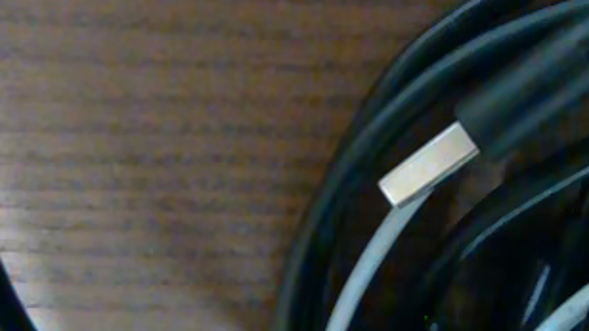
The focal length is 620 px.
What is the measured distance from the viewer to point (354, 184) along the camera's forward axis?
0.085 meters

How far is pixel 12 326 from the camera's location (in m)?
0.095

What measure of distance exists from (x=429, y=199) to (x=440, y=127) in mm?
12

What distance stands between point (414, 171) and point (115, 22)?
42mm

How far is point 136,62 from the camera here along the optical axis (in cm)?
8.4

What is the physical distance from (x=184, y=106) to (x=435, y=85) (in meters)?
0.033

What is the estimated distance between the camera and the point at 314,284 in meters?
0.090

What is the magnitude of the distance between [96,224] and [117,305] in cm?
1.3

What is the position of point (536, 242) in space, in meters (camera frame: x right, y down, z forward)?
(0.037, 0.012, 0.090)

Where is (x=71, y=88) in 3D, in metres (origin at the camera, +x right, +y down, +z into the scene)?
(-0.028, -0.010, 0.085)

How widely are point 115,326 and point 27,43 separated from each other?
4.1 centimetres

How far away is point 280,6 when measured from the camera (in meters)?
0.081

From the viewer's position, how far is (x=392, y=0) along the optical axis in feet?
0.263

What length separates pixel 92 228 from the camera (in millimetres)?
92

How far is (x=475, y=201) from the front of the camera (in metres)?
0.089

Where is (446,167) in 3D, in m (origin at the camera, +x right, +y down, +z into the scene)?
(0.020, 0.000, 0.080)

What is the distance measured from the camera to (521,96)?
0.242ft
